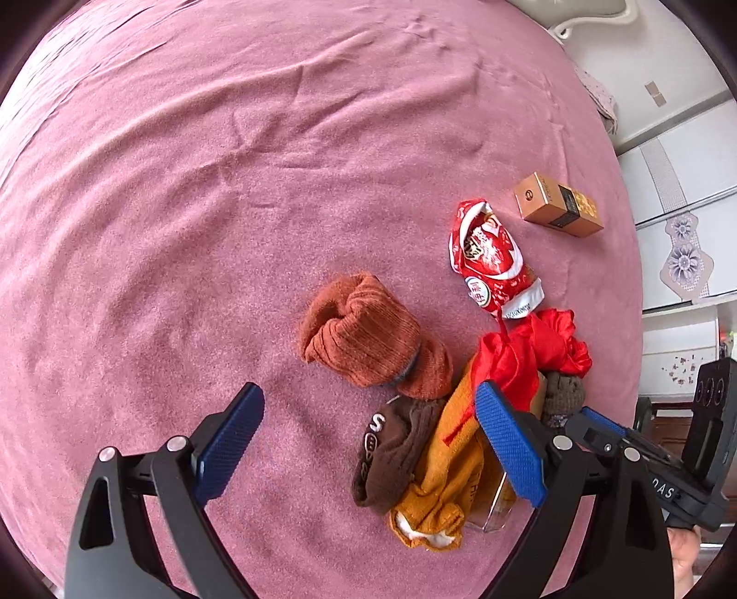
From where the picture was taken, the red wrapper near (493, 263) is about 18.2 centimeters away.
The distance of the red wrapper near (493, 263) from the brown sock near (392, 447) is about 13.6 centimeters.
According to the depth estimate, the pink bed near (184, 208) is 14.3 centimeters from the camera.
